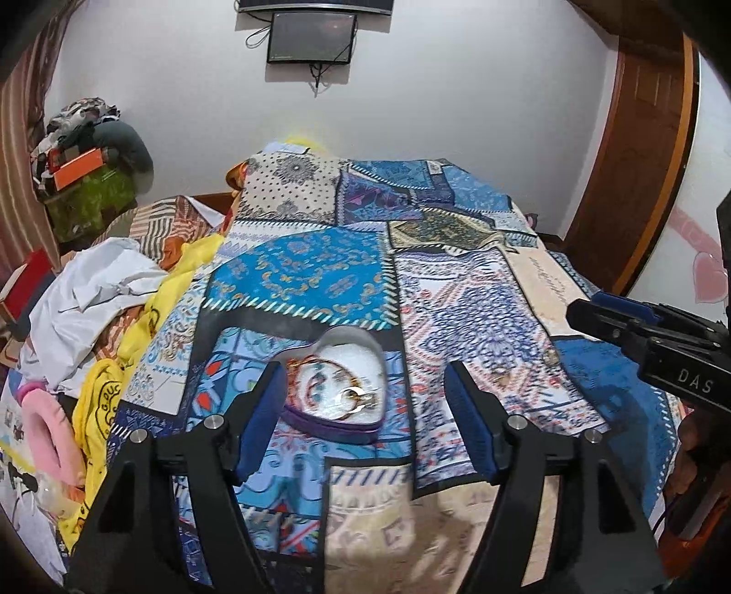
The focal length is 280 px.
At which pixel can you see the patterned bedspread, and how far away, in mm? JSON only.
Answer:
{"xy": [480, 329], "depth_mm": 253}

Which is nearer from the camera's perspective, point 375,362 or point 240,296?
point 375,362

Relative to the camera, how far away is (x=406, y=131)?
1322mm

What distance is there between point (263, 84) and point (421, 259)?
1.302 meters

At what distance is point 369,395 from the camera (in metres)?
0.206

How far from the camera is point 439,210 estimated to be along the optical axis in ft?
1.855

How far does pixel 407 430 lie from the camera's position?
0.668ft

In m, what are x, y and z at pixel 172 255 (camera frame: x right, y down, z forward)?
(-0.573, -0.115, 0.682)

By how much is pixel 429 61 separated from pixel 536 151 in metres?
0.938

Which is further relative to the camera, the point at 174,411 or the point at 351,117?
the point at 351,117

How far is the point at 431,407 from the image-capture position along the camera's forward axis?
20.6cm

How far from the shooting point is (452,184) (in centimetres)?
76.7

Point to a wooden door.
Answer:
[640, 151]

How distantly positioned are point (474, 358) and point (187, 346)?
285mm

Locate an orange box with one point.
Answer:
[78,167]

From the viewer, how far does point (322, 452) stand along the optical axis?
0.184 m

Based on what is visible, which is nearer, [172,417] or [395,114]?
[172,417]

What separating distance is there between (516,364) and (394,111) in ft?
4.709

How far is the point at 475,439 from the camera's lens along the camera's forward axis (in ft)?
0.250

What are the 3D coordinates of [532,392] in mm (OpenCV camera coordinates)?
(140, 83, 197)

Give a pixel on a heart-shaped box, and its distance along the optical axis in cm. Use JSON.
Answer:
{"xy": [329, 423], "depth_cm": 18.0}
